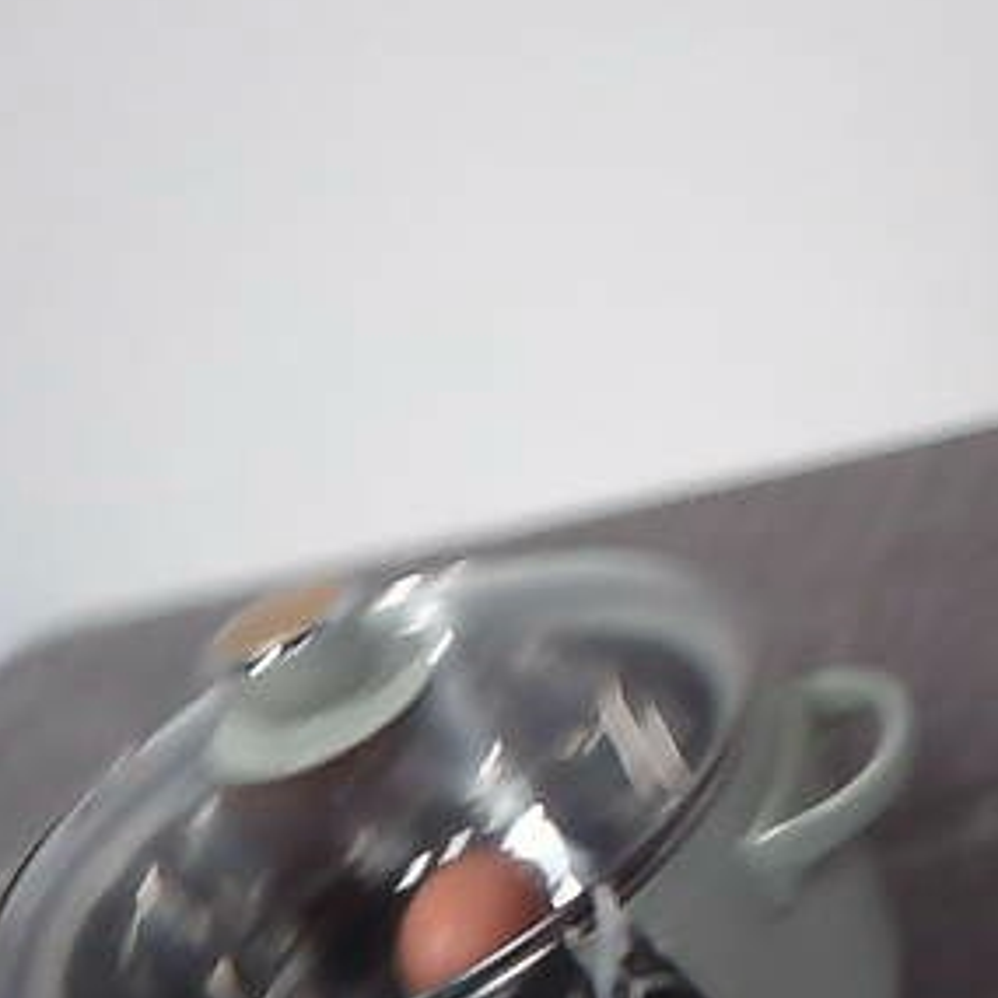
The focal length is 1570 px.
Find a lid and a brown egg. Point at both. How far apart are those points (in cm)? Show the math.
Lid: at (488, 726), depth ≈ 52.6 cm
Brown egg: at (481, 901), depth ≈ 46.9 cm
Difference in the image plane ≈ 5.0 cm
Depth difference = 52.6 - 46.9 = 5.7 cm
Total distance = √(difference in the image plane² + depth difference²) = √(5.0² + 5.7²) = 7.6 cm
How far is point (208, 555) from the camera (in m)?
1.046
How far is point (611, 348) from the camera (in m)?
0.871
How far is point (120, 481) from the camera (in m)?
1.027
